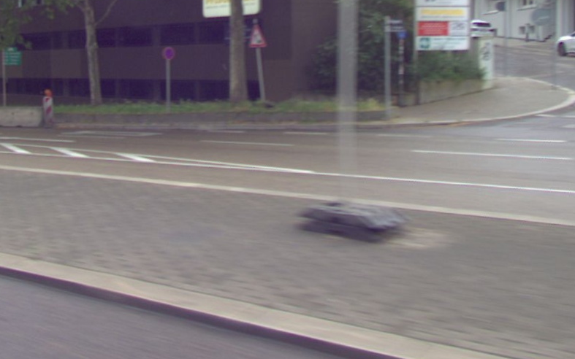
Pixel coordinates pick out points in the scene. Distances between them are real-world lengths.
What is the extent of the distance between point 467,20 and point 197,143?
45.0ft

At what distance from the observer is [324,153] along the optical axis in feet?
49.9

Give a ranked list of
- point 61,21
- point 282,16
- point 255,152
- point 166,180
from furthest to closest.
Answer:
1. point 61,21
2. point 282,16
3. point 255,152
4. point 166,180

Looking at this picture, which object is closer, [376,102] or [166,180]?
[166,180]

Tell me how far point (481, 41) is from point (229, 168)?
18208 millimetres

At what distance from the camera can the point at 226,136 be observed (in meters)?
21.1

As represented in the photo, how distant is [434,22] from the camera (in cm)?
2770

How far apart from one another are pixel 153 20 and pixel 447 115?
54.7 feet

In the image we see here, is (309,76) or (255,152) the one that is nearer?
(255,152)

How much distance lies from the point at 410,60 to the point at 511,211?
941 inches

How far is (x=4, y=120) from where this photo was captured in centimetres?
2896

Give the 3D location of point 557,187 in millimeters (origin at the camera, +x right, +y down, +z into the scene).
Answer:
(3392, 52, 10097)

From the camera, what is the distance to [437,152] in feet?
50.5

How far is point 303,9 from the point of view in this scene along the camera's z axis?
29.9 metres

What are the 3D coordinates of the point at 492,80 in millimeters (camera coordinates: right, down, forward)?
(7428, -3611, 28114)

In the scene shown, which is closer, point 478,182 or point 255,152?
point 478,182

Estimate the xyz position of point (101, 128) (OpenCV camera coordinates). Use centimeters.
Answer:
(-688, -182, 2643)

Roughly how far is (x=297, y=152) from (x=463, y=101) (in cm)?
1283

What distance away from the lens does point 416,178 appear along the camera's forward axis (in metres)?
10.8

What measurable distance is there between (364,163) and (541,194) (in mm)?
4277

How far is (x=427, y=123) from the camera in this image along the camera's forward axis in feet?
71.4

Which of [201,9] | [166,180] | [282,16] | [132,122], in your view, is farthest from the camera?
[201,9]

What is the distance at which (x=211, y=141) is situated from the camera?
1927 cm
